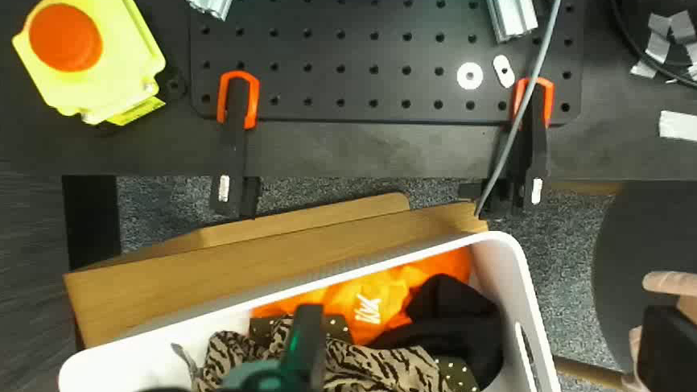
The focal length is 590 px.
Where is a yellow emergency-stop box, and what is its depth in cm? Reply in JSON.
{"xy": [117, 73], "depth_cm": 40.8}
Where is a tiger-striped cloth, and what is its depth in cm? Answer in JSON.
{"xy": [378, 374], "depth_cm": 54.9}
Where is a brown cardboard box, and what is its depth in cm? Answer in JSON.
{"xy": [274, 270], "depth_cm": 59.0}
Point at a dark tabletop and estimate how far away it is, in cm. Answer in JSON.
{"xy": [371, 151], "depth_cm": 47.5}
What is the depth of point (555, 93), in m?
0.470
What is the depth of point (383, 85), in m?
0.465
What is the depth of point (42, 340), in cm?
88.8
